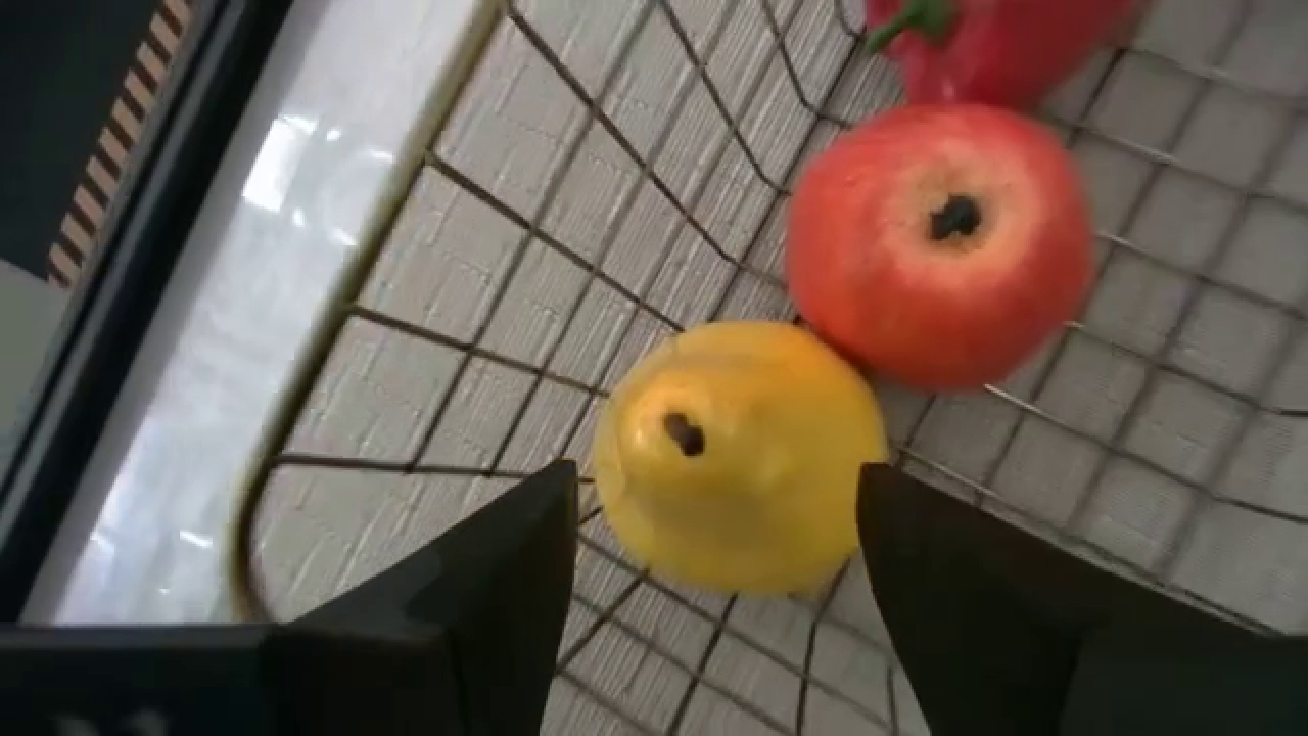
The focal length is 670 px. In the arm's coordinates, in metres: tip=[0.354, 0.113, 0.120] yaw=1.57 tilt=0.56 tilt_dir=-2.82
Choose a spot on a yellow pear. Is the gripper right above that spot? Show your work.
Yellow pear: at (740, 454)
Where the gripper would land: (734, 490)
Error right in the image: about 0.002 m
Error up in the image: about 0.007 m
Image right, in the arm's axes = (cos(yaw), sin(yaw)) = (cos(1.57), sin(1.57)) = (0.001, 1.000)
Image up, in the arm's axes = (-sin(yaw), cos(yaw)) = (-1.000, 0.001)
Move = error right * image right + error up * image up = 0.002 * (0.001, 1.000) + 0.007 * (-1.000, 0.001) = (-0.007, 0.002) m
Goal = tip + move = (0.354, 0.113) + (-0.007, 0.002) = (0.347, 0.115) m
Length of the move = sqrt((-0.007)^2 + 0.002^2) = 0.007 m
Lined up (within 0.02 m)? 0.007 < 0.02, so yes
